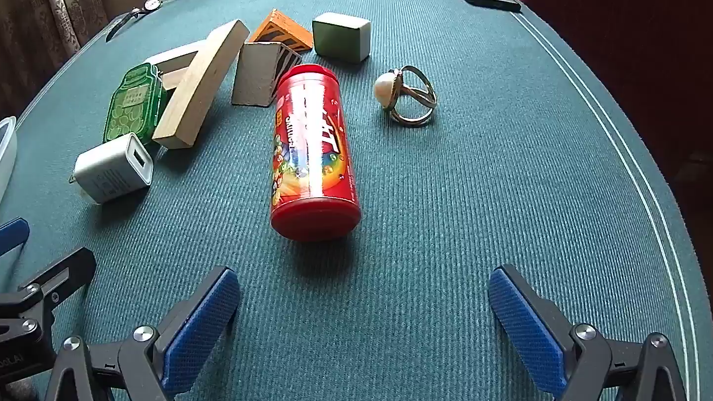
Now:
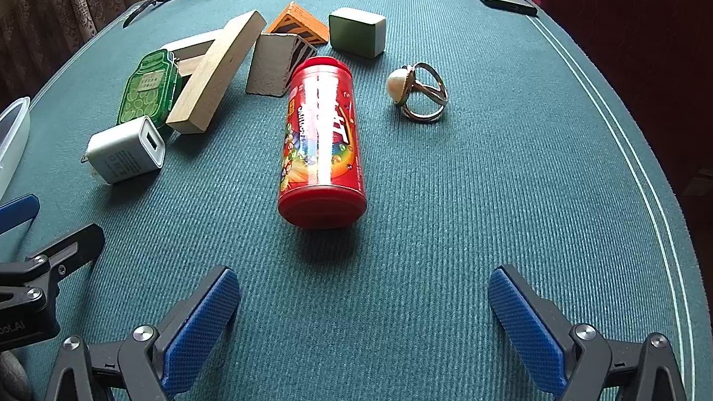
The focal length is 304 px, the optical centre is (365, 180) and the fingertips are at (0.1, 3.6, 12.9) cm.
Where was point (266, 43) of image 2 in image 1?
[250, 53]
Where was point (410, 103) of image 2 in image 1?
[398, 107]
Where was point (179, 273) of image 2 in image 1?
[175, 293]
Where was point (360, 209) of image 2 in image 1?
[354, 219]
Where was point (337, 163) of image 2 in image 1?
[328, 174]
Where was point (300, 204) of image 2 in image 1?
[293, 218]
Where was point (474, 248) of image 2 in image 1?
[471, 251]
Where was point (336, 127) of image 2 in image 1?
[325, 136]
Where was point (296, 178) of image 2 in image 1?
[287, 191]
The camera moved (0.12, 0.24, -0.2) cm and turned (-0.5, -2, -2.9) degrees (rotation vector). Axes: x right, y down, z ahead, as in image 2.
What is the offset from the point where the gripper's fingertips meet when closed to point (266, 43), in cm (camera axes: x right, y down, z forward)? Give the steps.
Same point in image 1: (250, 53)
Lens distortion: too large to triangulate
Depth by eye ≈ 18.1 cm
Right of the camera ≈ -6.6 cm
Down from the camera ≈ -9.1 cm
Offset = (right, down, depth) − fingertips = (-6.6, -9.1, 18.1) − (0.1, 3.6, 12.9) = (-6.7, -12.7, 5.2) cm
Between the fingers? no
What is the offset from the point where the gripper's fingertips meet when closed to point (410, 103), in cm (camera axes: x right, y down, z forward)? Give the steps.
Same point in image 1: (398, 107)
Lens distortion: small
Without the rotation = (398, 107) rotated by (0.5, 2, 2.9) degrees = (413, 106)
Shift in x = 413 − 410 = 3 px, too small to triangulate
Depth by eye ≈ 17.9 cm
Right of the camera = (x − centre x) × depth / focal length = (410 − 365) × 17.9 / 304 = 2.6 cm
Down from the camera = (y − centre y) × depth / focal length = (103 − 180) × 17.9 / 304 = -4.5 cm
Offset = (right, down, depth) − fingertips = (2.6, -4.5, 17.9) − (0.1, 3.6, 12.9) = (2.5, -8.1, 5.0) cm
Between the fingers? no
